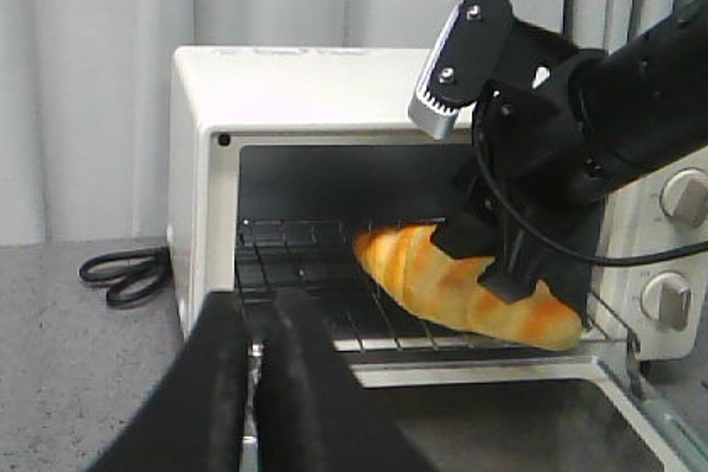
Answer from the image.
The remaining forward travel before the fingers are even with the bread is 13.6 inches.
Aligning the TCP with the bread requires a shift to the right.
